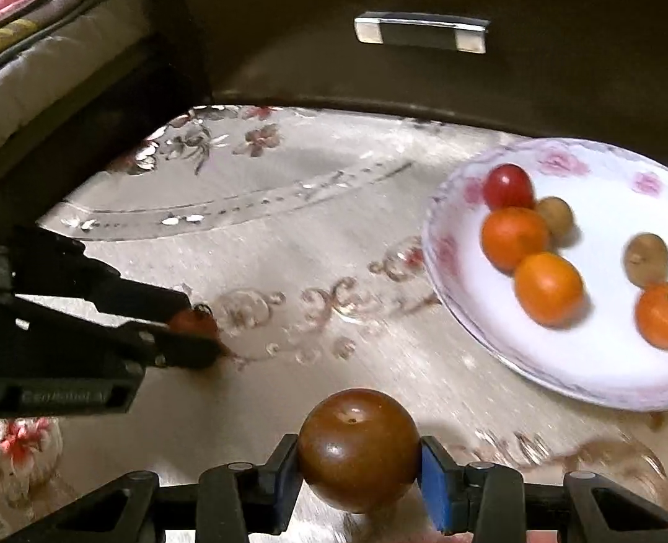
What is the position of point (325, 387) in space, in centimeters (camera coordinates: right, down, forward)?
(-0.4, 5.4, 21.2)

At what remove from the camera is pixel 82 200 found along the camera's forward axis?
361mm

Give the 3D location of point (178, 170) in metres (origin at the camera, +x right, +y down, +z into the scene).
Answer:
(-0.132, -0.088, 0.369)

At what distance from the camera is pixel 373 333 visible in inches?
8.99

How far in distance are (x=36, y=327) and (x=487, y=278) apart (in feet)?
0.662

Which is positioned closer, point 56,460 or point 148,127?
point 56,460

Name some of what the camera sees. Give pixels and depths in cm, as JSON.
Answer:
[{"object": "red tomato", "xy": [509, 185], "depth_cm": 22.7}, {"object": "dark brown tomato", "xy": [358, 448], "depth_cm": 11.4}, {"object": "desk", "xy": [338, 196], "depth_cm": 30.7}]

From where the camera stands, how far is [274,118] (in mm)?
384

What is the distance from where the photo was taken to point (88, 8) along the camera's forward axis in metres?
0.343

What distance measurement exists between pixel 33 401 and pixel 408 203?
237 mm

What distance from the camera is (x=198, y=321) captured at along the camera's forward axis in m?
0.223

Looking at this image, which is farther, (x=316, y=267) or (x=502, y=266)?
(x=316, y=267)

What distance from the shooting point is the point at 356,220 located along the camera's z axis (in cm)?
28.7

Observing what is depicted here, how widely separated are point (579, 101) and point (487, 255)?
0.474 feet

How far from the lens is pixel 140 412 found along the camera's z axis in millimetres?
220

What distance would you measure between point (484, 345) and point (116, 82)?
0.432m

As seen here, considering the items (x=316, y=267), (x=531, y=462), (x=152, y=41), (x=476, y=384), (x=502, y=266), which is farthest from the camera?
(x=152, y=41)

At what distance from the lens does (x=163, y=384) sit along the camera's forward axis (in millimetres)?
230
